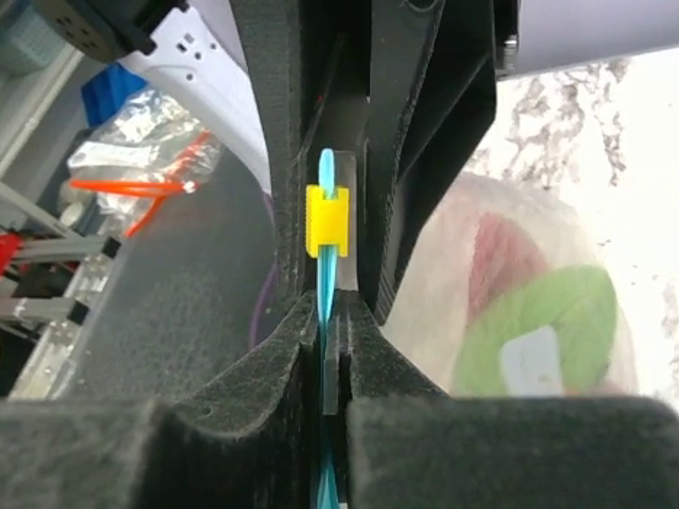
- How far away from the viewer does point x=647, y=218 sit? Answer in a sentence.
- The depth is 52.0 cm.
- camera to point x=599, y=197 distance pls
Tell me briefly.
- Roughly 55.5 cm.
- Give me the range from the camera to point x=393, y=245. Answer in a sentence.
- I'd say 14.9 cm.
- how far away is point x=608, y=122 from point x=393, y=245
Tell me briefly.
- About 54.2 cm, straight-line.
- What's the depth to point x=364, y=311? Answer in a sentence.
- That's 12.1 cm.
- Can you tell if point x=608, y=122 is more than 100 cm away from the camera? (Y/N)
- N
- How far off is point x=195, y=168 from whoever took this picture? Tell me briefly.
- Close to 91.1 cm.
